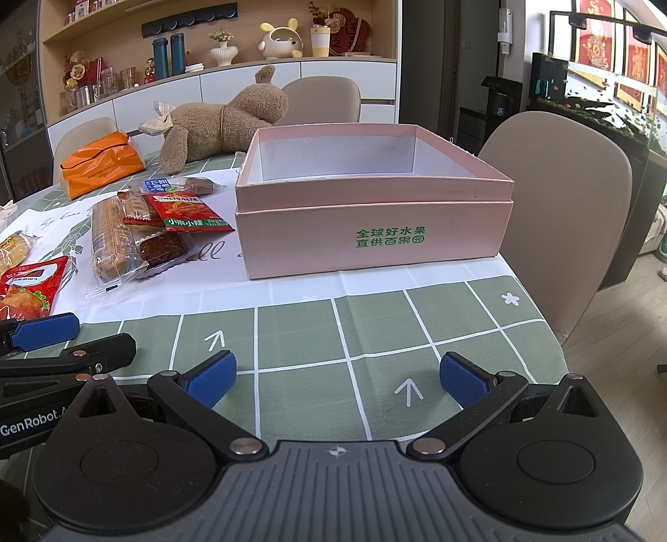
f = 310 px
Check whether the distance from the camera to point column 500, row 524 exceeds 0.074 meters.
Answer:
no
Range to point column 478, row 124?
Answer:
171.1 centimeters
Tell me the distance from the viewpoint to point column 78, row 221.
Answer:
30.6 centimeters
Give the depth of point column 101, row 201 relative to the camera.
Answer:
26.9 centimeters
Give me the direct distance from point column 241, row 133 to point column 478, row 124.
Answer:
186.1 centimeters
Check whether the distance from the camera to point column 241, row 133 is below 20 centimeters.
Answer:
no
